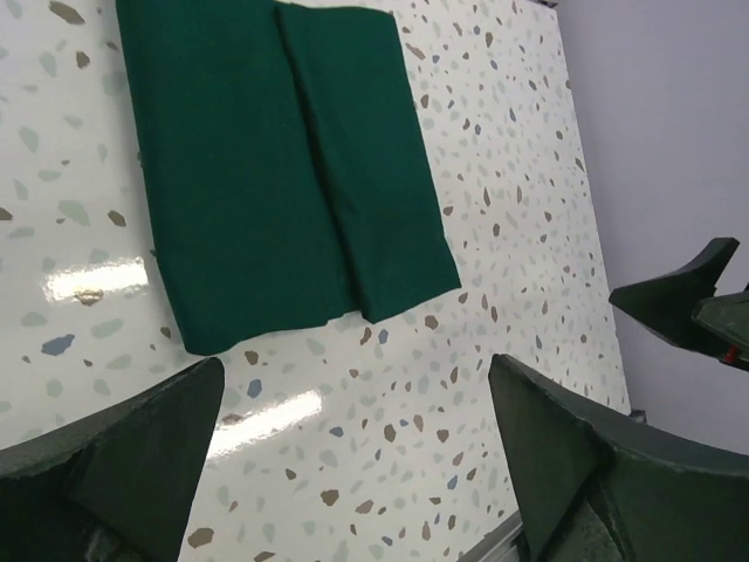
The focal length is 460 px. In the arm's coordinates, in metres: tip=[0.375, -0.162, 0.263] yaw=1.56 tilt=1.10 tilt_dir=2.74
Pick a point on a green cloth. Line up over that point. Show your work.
Green cloth: at (276, 239)
Where the gripper would land: (169, 349)
Error right in the image ≈ 0.072 m
Error up in the image ≈ 0.091 m
Image right, in the arm's axes = (cos(yaw), sin(yaw)) = (cos(1.56), sin(1.56)) = (0.011, 1.000)
Image up, in the arm's axes = (-sin(yaw), cos(yaw)) = (-1.000, 0.011)
Move = error right · image right + error up · image up = 0.072 · (0.011, 1.000) + 0.091 · (-1.000, 0.011) = (-0.090, 0.073) m
Target = tip + move = (0.375, -0.162) + (-0.090, 0.073) = (0.285, -0.089) m
Distance to move = √((-0.090)² + 0.073²) = 0.116 m
Already lined up (within 0.02 m)? 0.116 ≥ 0.02, so no
